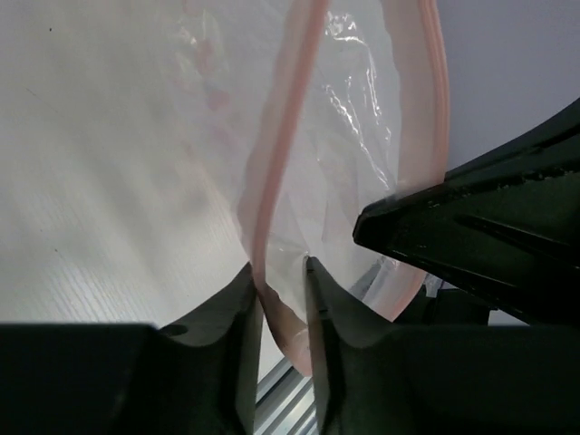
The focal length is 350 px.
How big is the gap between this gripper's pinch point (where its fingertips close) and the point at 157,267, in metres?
0.184

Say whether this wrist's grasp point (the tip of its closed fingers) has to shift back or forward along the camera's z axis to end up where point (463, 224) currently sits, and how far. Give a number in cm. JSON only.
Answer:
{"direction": "back", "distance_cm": 2.5}

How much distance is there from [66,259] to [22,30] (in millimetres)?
156

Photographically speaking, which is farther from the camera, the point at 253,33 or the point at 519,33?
the point at 519,33

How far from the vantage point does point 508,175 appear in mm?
114

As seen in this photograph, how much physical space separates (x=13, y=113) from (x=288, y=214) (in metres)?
0.255

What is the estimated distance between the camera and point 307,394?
42.2 centimetres

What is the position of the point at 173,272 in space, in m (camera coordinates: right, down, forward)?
(-0.102, 0.045, 0.305)

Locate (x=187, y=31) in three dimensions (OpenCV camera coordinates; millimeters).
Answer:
(-93, -170, 314)

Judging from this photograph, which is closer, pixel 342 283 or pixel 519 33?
pixel 342 283

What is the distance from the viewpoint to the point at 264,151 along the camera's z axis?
374 mm

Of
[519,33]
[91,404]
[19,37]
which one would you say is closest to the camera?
[91,404]

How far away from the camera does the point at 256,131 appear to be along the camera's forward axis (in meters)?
0.368

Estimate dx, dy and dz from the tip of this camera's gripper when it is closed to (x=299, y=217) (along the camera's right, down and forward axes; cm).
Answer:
(1.1, -2.3, 26.2)

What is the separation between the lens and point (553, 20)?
51.0cm

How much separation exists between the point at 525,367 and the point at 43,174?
0.286 m

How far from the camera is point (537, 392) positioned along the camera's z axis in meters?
0.030

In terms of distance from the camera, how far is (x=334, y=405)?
66mm

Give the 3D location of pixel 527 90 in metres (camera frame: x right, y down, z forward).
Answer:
(0.383, -0.212, 0.566)

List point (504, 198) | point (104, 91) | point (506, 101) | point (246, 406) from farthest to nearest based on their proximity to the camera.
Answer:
point (506, 101) → point (104, 91) → point (504, 198) → point (246, 406)

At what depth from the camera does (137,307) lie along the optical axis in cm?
28.4

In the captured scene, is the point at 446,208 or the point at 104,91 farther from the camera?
the point at 104,91

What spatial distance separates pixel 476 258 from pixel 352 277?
36.0 cm

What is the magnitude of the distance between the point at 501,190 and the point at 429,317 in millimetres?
412

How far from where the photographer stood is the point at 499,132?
2.031ft

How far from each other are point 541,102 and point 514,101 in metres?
0.039

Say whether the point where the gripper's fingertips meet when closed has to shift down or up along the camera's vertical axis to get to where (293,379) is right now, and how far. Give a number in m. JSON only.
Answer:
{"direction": "down", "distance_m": 0.165}
